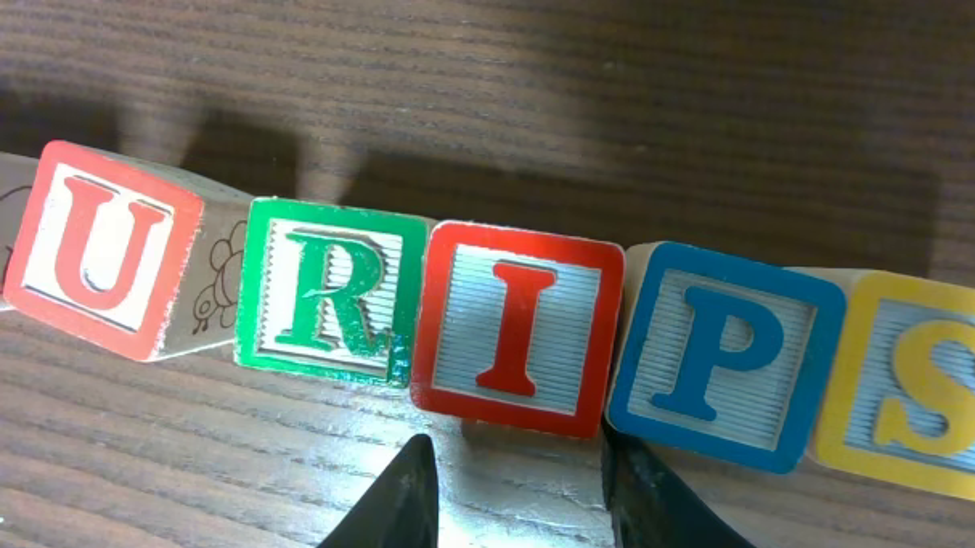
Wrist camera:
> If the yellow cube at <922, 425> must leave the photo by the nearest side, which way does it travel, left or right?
right
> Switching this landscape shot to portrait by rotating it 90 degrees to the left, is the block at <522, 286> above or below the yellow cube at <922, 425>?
below
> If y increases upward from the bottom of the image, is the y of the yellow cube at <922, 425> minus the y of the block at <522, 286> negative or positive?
negative
